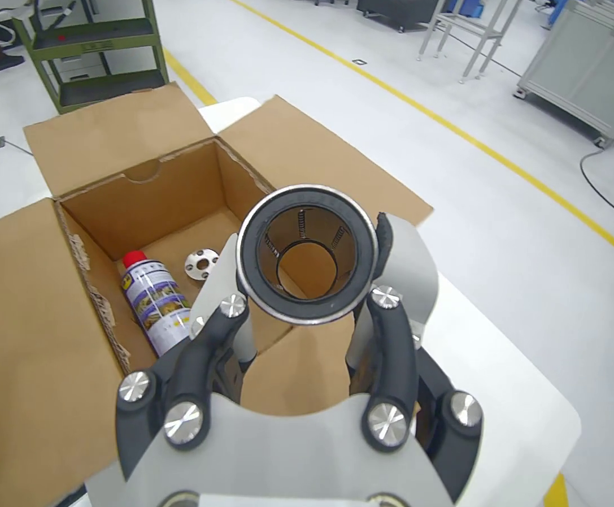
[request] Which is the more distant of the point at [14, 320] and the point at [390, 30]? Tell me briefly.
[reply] The more distant is the point at [390, 30].
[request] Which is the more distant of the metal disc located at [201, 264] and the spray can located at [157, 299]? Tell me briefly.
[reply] The more distant is the metal disc.
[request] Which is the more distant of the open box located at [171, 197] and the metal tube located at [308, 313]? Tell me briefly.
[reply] The more distant is the open box.
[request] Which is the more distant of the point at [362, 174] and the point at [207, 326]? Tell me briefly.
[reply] The more distant is the point at [362, 174].
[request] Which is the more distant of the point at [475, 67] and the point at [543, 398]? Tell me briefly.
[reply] The more distant is the point at [475, 67].
